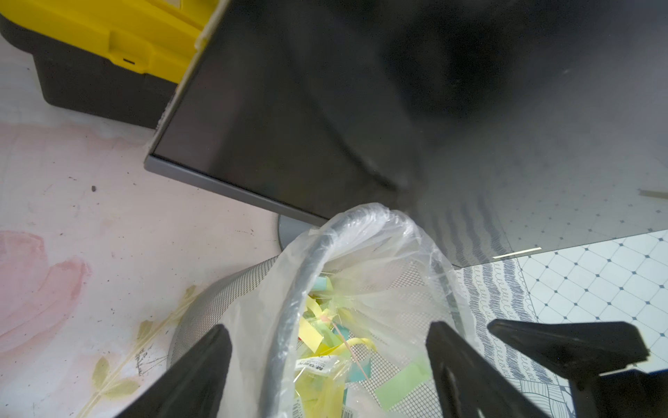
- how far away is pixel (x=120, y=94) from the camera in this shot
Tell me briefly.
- The camera is separated from pixel (x=120, y=94) by 0.254 meters.
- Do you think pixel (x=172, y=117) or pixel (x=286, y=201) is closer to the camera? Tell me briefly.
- Of the two, pixel (x=172, y=117) and pixel (x=286, y=201), the one nearest the camera is pixel (x=172, y=117).
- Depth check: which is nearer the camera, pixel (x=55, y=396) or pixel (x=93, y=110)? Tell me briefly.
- Comparing pixel (x=55, y=396) with pixel (x=93, y=110), the nearer to the camera is pixel (x=55, y=396).
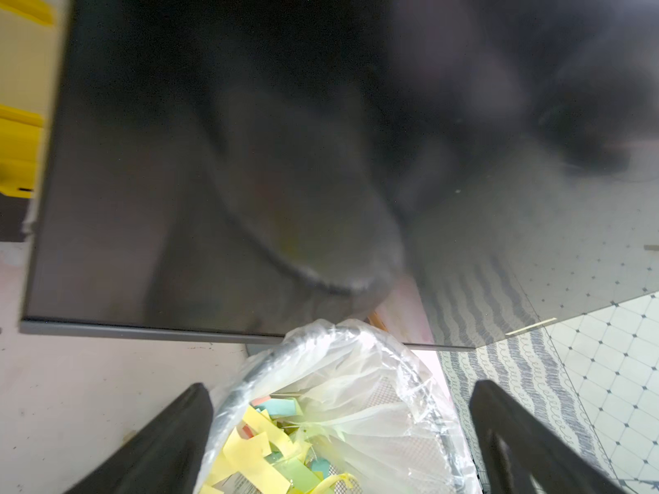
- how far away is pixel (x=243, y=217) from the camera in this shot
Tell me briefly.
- The camera is separated from pixel (x=243, y=217) by 0.112 meters.
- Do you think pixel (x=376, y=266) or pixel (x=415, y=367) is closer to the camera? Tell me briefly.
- Of the two, pixel (x=376, y=266) and pixel (x=415, y=367), the one nearest the camera is pixel (x=376, y=266).
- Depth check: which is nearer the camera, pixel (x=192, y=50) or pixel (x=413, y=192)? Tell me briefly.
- Comparing pixel (x=192, y=50) with pixel (x=413, y=192), the nearer to the camera is pixel (x=192, y=50).
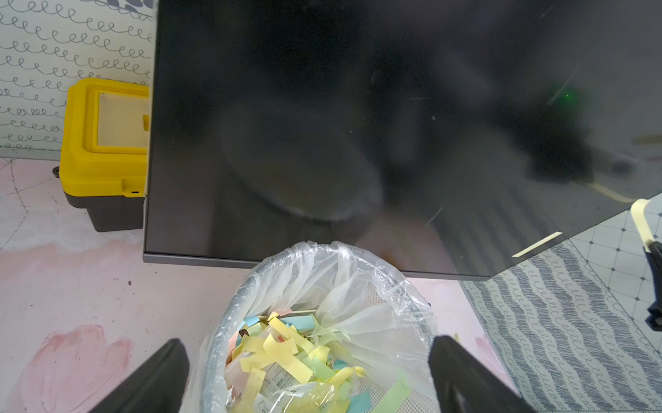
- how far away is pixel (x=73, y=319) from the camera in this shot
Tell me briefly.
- The camera is separated from pixel (x=73, y=319) by 0.341 meters.
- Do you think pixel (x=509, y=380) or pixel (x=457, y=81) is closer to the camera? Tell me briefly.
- Of the two, pixel (x=509, y=380) and pixel (x=457, y=81), the one nearest the camera is pixel (x=457, y=81).
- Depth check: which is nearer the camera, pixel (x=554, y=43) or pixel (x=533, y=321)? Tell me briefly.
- Comparing pixel (x=554, y=43) with pixel (x=533, y=321), the nearer to the camera is pixel (x=554, y=43).
